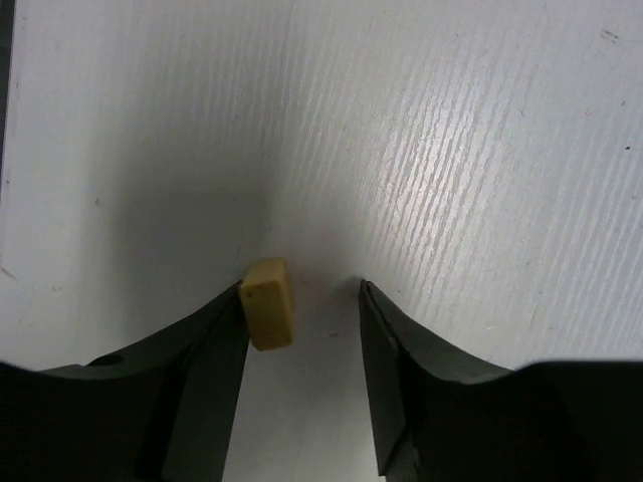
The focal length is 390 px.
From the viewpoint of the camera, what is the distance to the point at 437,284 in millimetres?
149

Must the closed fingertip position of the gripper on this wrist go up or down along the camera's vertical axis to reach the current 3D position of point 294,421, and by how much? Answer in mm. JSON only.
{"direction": "down", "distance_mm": 54}

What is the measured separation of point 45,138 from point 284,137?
87mm

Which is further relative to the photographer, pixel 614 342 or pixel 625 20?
pixel 614 342

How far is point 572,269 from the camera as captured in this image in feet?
0.486

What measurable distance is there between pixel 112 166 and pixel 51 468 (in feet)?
0.395

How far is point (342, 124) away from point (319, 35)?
0.100ft

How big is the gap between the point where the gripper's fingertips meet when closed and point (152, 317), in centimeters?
6.1

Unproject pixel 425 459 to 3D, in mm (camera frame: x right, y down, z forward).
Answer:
(18, 36, 67)

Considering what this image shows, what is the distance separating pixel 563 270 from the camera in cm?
14.8

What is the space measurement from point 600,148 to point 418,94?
0.069m

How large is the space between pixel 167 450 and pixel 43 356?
0.120 metres

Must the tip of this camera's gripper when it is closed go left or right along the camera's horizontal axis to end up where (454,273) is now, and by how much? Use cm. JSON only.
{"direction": "right", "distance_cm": 5.7}

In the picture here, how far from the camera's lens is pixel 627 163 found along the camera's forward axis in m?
0.141

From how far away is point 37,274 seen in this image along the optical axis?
0.149m

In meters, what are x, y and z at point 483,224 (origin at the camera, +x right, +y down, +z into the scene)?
(0.060, -0.008, 0.145)

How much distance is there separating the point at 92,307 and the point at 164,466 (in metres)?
0.101

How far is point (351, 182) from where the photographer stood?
0.143 m

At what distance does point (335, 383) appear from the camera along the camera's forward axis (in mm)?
157

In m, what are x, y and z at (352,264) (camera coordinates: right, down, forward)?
(0.011, 0.007, 0.148)

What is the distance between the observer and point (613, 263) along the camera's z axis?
0.148 meters

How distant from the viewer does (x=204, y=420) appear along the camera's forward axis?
91mm

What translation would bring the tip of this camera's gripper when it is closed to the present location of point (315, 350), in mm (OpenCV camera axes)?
(4, 24, 5)
